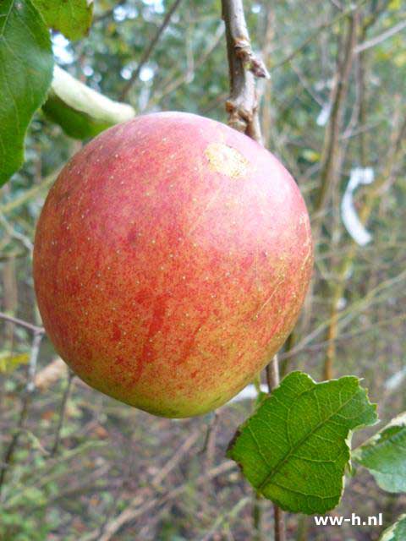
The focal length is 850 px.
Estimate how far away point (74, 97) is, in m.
0.287
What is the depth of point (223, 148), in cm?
22.5
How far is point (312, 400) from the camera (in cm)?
23.0
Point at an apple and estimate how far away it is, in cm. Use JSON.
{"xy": [171, 262], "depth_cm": 21.4}
